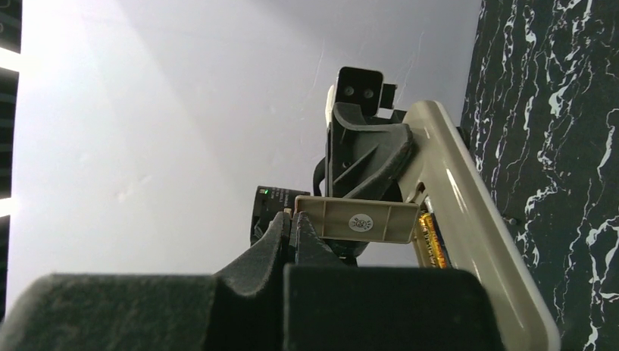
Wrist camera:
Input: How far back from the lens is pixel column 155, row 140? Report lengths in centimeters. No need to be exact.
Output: About 71 cm from the camera.
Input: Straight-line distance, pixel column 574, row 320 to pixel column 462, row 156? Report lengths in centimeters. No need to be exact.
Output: About 39 cm.
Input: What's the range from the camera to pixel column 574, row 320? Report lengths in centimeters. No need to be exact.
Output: Around 39 cm.
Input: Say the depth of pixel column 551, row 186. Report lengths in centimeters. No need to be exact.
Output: That's 45 cm.
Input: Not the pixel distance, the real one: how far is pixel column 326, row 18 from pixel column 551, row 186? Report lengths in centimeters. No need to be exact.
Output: It's about 52 cm.
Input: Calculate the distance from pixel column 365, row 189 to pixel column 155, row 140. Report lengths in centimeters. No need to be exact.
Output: Roughly 64 cm.
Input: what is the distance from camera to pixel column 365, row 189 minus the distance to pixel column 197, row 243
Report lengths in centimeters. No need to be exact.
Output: Approximately -55 cm.
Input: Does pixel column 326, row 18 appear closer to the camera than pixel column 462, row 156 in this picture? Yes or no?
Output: No.
